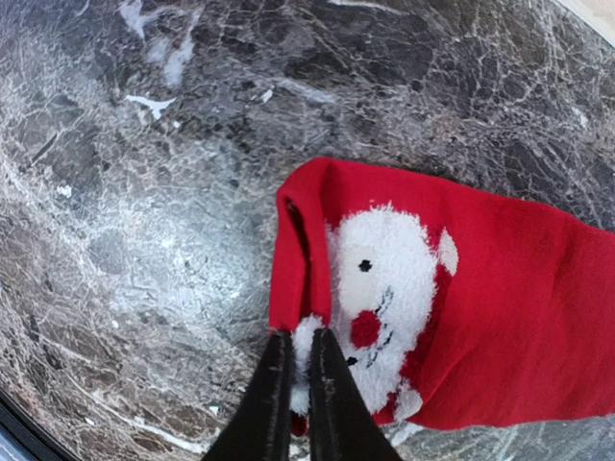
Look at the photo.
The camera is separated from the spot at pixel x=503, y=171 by 3 inches.
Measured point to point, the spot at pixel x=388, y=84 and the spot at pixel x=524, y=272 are 3 inches apart.
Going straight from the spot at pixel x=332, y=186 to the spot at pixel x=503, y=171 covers 2 inches.
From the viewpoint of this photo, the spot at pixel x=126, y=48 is 3 inches away.
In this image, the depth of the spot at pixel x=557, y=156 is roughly 3 inches.
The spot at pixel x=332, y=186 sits 3 inches from the camera.
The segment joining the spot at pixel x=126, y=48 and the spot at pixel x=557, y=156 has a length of 6 inches.
